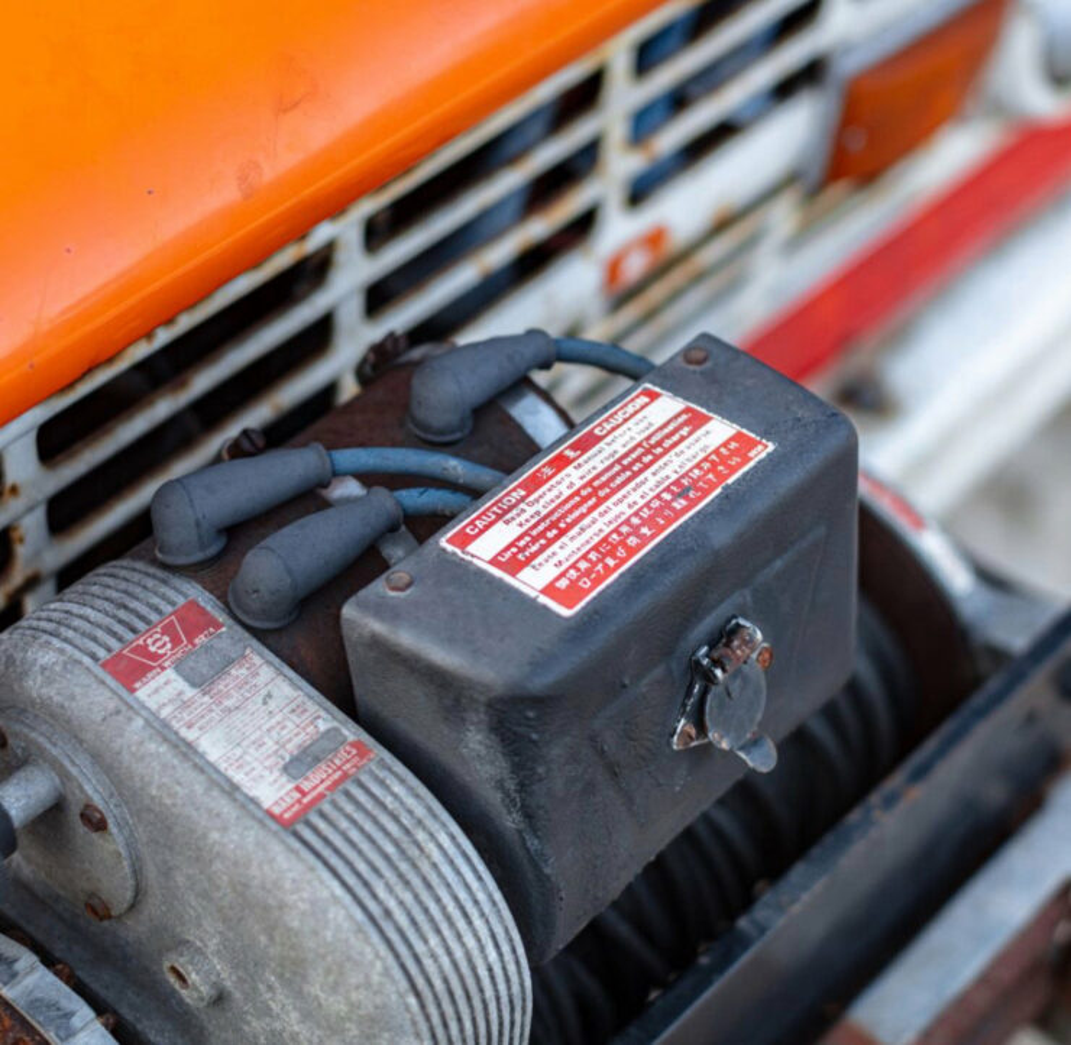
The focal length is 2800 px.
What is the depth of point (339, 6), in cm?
109.8
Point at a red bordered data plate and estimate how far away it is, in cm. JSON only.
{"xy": [605, 498], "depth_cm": 98.8}
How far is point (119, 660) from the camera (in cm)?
97.0
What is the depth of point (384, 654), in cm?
94.8
